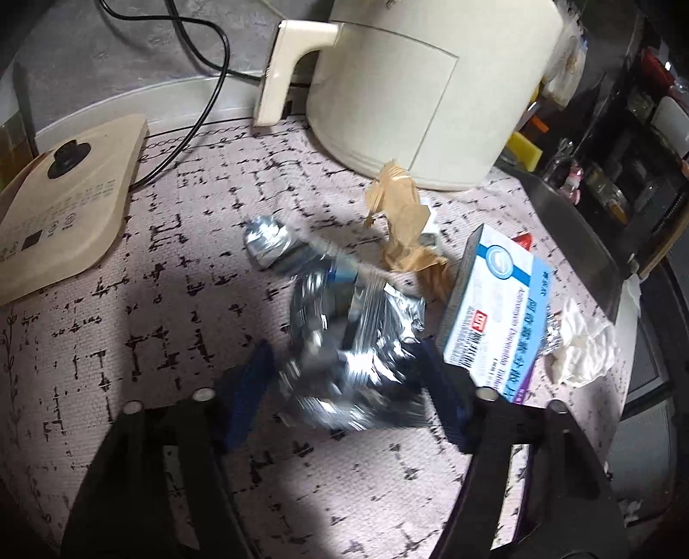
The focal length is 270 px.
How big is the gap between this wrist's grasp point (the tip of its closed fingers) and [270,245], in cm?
7.8

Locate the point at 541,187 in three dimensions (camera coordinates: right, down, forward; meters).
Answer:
(0.444, -0.198, 0.448)

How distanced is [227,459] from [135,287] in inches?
4.34

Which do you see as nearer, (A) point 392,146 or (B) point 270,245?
(B) point 270,245

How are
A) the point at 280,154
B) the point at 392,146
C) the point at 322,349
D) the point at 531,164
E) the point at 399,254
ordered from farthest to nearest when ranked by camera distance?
the point at 531,164 > the point at 280,154 > the point at 392,146 > the point at 399,254 > the point at 322,349

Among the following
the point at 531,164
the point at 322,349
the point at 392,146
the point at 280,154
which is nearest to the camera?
the point at 322,349

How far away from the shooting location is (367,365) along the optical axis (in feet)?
0.322

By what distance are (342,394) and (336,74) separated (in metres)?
0.234

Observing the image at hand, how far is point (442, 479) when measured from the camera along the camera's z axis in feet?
0.334

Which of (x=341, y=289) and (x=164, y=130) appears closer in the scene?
(x=341, y=289)

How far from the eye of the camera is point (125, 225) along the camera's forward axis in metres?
0.143

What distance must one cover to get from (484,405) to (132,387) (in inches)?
6.00

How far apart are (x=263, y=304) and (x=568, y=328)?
22.4 cm

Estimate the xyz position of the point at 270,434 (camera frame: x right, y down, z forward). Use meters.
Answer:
(-0.034, 0.073, 0.102)

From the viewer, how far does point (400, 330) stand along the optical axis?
0.353 feet

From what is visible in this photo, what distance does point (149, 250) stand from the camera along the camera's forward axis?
0.454ft

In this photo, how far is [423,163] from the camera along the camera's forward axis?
8.12 inches

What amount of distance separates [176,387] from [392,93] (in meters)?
0.230

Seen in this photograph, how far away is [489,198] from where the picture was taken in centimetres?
27.6

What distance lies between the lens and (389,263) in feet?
0.555

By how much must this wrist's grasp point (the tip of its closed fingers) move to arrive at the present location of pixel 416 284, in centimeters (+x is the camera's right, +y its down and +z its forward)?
(4.9, -2.9, 4.4)

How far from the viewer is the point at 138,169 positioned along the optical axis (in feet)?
0.582

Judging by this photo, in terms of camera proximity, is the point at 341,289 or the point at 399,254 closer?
the point at 341,289

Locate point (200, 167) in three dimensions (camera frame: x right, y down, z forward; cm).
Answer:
(-12.7, -9.5, 19.5)

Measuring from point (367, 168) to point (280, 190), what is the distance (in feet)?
0.256

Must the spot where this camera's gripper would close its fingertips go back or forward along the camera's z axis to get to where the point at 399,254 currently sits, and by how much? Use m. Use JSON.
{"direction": "forward", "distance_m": 0.020}

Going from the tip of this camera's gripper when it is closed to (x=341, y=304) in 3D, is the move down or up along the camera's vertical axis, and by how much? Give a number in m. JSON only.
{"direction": "up", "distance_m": 0.022}
